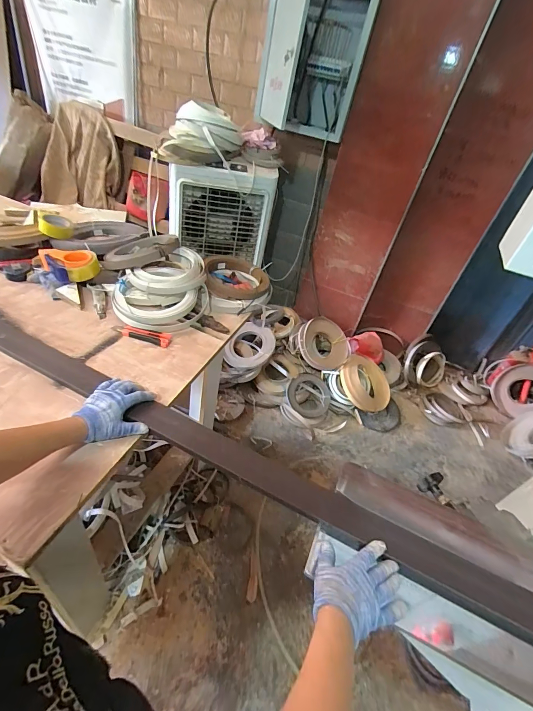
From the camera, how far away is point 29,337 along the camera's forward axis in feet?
2.374

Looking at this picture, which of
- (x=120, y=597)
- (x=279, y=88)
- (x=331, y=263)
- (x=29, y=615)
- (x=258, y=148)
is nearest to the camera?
(x=29, y=615)

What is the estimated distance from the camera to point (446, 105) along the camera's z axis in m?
1.382

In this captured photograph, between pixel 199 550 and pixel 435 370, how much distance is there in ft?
5.071

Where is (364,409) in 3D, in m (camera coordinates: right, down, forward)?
(0.506, 0.274, 1.716)

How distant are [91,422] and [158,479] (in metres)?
0.729

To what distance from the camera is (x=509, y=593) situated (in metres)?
0.509

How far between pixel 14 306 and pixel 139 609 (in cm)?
98.8

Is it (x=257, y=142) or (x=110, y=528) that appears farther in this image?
(x=257, y=142)

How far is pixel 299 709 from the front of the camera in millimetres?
325

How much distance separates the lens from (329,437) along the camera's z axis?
5.330 ft

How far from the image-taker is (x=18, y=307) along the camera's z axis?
81.9 cm

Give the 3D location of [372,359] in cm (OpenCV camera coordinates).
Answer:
(57.8, 1.2, 180.5)

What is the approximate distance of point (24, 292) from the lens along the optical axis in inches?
33.80

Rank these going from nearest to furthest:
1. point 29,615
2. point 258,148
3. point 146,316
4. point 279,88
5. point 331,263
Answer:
point 29,615
point 146,316
point 279,88
point 258,148
point 331,263

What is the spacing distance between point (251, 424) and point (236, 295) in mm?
846

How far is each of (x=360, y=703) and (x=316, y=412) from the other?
0.978 m

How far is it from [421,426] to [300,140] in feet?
5.310

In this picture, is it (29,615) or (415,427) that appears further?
(415,427)

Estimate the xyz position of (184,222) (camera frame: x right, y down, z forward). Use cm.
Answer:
(-43.5, -71.2, 167.7)

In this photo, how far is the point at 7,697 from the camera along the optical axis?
208 mm

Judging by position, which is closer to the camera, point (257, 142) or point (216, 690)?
point (216, 690)

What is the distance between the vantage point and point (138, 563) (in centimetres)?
111.7
